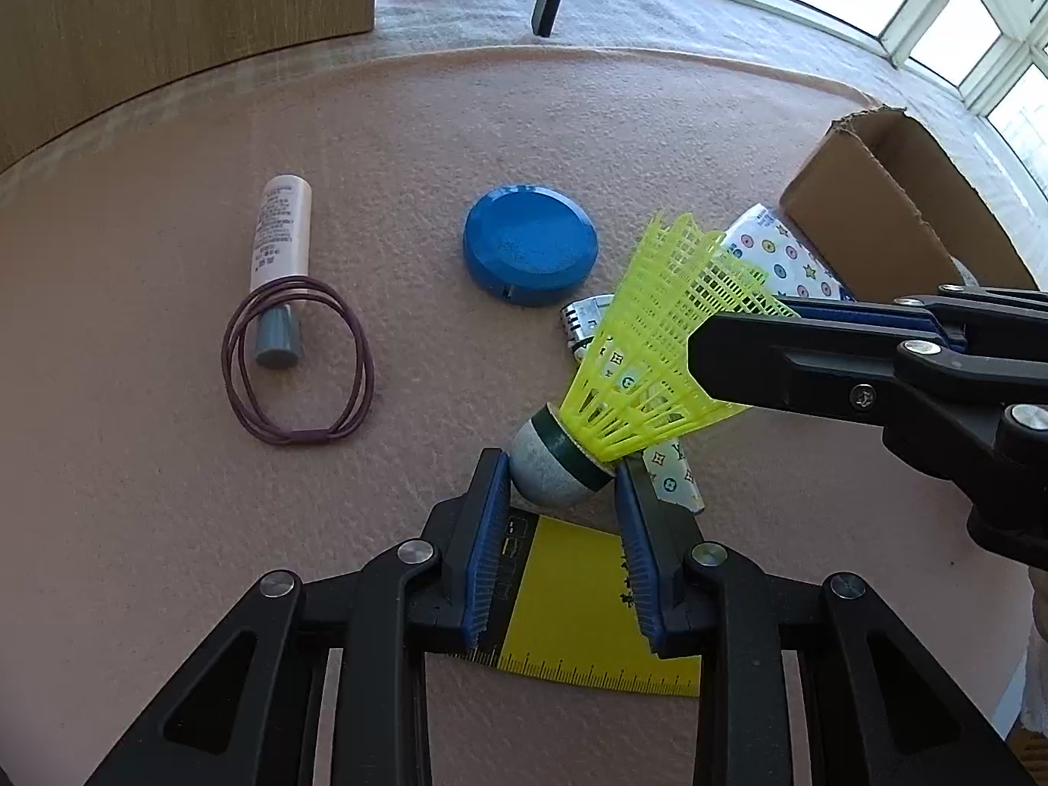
viewer distance to the yellow ruler card (centimetres): 12.2
the blue round lid breadth (centimetres): 4.9
the yellow shuttlecock z-depth (centimetres): 11.0
more distant: the blue round lid or the pale tube: blue round lid
